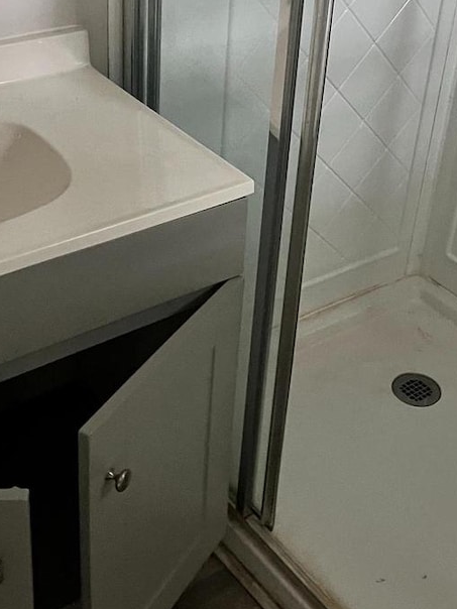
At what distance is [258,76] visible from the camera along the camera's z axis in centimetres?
142

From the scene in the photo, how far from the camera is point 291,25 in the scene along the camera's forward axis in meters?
1.24

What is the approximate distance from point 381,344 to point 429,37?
72cm

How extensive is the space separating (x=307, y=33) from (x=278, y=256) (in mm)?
363

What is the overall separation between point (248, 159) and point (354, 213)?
768 millimetres

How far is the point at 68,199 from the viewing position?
125 centimetres

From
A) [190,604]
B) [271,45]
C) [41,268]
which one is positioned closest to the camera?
[41,268]

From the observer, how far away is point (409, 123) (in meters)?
2.17

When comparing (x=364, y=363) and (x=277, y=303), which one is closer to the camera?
(x=277, y=303)

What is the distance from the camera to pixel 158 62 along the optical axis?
159 cm

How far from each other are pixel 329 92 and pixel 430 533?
35.5 inches

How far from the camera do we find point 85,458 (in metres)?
1.16

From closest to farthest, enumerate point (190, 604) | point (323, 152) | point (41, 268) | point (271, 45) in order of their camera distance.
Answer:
point (41, 268) < point (271, 45) < point (190, 604) < point (323, 152)

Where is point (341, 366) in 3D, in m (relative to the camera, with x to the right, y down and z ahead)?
(0.26, 0.14, 2.22)

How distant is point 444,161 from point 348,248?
0.32 meters

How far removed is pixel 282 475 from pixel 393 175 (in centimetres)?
76

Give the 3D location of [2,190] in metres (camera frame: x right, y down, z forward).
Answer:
(-0.32, -0.16, 1.39)

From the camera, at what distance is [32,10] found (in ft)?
4.96

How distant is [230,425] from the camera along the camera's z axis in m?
1.57

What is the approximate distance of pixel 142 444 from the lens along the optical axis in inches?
50.8

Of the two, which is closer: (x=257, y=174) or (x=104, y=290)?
(x=104, y=290)

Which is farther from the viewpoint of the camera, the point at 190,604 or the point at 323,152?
the point at 323,152

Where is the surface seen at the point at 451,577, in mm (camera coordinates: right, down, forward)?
(398, 482, 1739)
